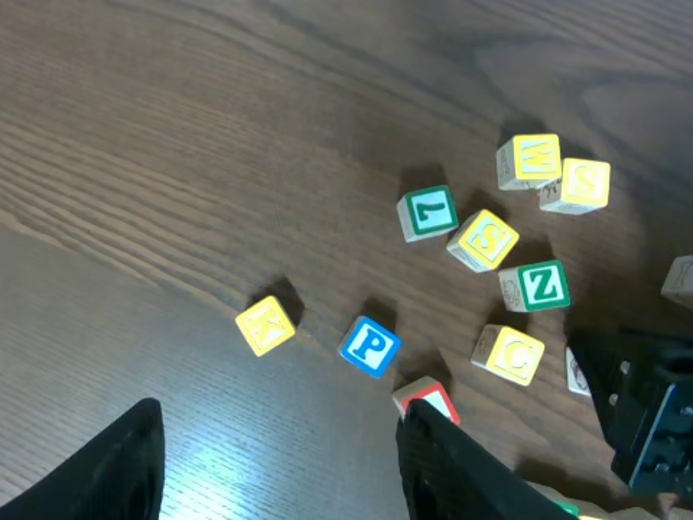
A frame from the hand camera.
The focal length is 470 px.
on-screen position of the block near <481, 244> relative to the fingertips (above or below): above
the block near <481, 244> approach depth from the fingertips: 211 millimetres
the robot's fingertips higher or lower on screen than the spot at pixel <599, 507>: higher
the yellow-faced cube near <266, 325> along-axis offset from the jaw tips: 190 millimetres
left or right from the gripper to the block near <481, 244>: right
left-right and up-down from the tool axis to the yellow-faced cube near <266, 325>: left 7 millimetres; down 103 millimetres
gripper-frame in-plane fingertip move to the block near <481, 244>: right 135 millimetres; down 54 millimetres
